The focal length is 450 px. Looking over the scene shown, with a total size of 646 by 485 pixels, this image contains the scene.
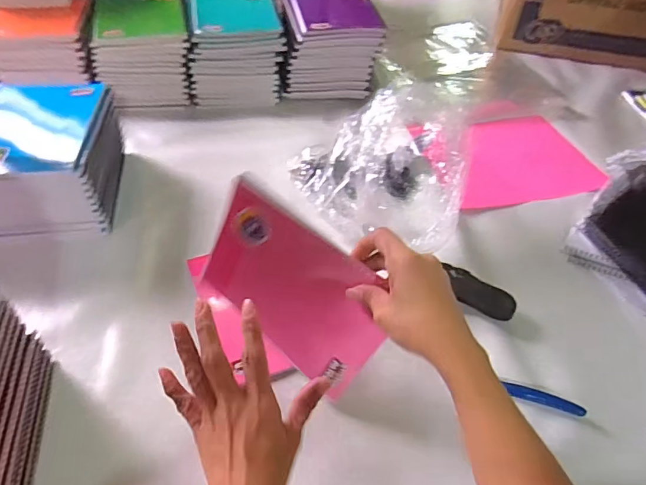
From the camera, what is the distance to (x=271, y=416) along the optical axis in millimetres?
322

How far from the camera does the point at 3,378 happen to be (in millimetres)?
368

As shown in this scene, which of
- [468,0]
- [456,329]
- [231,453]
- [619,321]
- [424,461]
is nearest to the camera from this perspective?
[231,453]

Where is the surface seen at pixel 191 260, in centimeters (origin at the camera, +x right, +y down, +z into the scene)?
(-17.2, 2.5, 57.9)

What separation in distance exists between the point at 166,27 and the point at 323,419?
2.293 feet

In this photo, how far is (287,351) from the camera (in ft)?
1.52

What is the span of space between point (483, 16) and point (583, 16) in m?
0.30

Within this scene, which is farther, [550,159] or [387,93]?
[550,159]

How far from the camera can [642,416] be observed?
0.46 m

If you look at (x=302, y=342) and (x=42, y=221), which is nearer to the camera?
(x=302, y=342)

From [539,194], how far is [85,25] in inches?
30.73

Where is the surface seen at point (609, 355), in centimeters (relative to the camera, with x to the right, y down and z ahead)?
(31.5, 12.7, 49.9)

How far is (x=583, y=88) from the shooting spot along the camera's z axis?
0.94m

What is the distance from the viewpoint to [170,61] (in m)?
0.79

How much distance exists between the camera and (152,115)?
845 millimetres

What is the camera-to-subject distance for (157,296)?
1.765 feet

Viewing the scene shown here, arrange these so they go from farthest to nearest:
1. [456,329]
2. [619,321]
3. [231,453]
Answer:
1. [619,321]
2. [456,329]
3. [231,453]

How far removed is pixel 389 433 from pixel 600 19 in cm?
91.5

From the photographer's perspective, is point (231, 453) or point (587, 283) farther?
point (587, 283)

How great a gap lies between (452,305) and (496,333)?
0.20 meters

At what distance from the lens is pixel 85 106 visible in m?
0.66

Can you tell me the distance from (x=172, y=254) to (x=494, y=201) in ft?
1.67

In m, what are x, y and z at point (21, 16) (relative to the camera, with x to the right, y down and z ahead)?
(-0.503, -0.372, 0.773)
